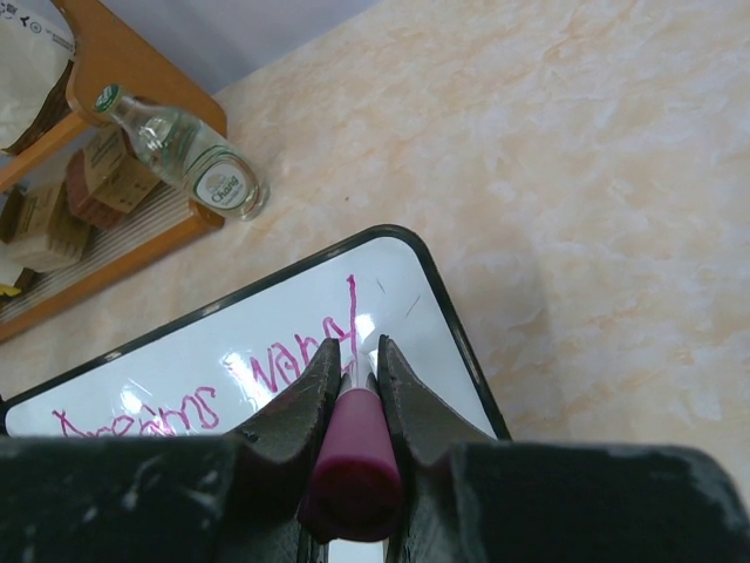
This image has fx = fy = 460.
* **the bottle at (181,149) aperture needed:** 6.2 cm
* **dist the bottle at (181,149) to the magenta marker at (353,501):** 39.6 cm
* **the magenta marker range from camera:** 7.2 cm
